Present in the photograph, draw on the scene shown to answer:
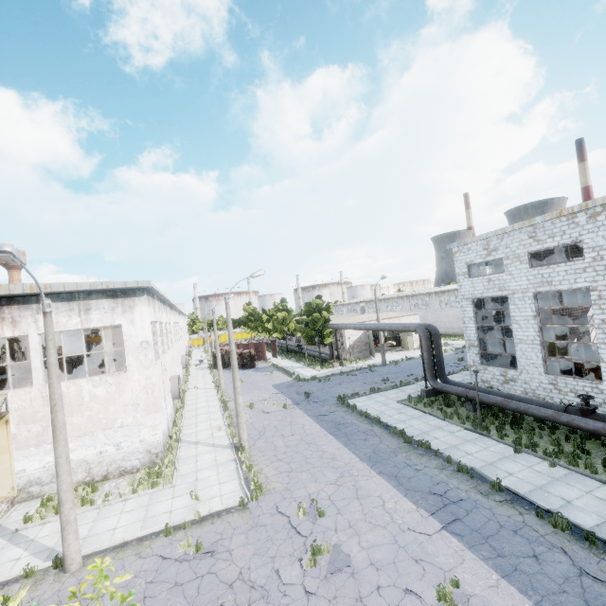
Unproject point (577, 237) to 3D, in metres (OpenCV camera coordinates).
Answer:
(14.87, -3.57, 16.44)

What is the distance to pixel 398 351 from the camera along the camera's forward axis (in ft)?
142

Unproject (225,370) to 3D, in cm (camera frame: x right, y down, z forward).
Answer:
(-1152, 1010, 4522)

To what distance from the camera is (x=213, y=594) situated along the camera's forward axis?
27.8 feet

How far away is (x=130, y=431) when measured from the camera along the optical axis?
16266 mm

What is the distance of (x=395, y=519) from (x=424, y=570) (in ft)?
6.87

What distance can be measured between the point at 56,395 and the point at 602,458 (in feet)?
68.8

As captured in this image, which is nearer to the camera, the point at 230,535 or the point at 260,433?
the point at 230,535

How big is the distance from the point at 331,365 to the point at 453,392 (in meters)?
19.0

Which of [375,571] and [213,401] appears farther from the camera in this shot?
[213,401]

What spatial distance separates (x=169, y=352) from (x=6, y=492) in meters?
13.8

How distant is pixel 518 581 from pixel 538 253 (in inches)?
1080

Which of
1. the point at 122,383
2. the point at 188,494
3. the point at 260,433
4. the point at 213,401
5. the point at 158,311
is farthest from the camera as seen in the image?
the point at 213,401

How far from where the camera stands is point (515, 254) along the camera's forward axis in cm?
1962

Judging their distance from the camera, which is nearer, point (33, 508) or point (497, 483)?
point (497, 483)

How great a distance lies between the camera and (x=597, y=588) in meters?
7.36

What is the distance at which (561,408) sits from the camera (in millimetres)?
14977

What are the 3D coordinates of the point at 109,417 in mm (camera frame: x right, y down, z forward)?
(-10225, 6025, 16000)

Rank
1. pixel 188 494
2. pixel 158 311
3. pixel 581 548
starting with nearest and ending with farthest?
pixel 581 548
pixel 188 494
pixel 158 311

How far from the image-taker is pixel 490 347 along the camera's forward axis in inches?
966

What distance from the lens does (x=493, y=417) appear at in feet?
57.0

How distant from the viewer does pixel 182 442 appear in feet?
64.4

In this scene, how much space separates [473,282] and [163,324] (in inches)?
975
